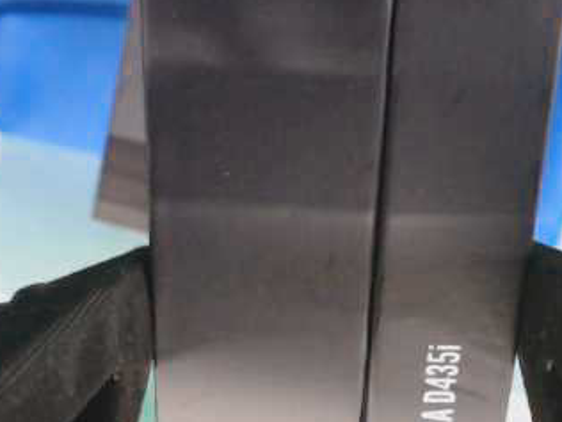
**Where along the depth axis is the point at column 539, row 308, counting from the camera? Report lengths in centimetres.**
Close to 14.3 cm.

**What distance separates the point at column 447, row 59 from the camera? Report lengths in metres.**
Looks like 0.136 m.

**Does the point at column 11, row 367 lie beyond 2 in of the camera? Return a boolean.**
True

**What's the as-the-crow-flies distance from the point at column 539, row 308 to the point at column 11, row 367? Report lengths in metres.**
About 0.067 m apart.

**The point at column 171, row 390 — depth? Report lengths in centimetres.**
Its depth is about 15.9 cm.

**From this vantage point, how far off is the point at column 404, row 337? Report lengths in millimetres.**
It's 155 mm away.

